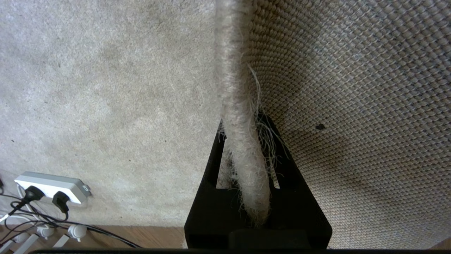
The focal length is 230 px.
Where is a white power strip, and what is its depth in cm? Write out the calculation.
Position in the image: (50, 183)
Edges: (50, 197), (54, 175)
Size in pixels = sqrt((54 - 50)^2 + (197 - 175)^2) = 22 px
Real size: about 5.6 cm
Distance from the camera = focal length * real size / size in pixels = 230 * 5.6 / 22 = 58.5 cm
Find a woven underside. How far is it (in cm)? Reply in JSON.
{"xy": [350, 57], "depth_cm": 18.7}
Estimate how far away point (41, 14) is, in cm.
27.8
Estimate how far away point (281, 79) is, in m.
0.206
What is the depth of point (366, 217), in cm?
25.1
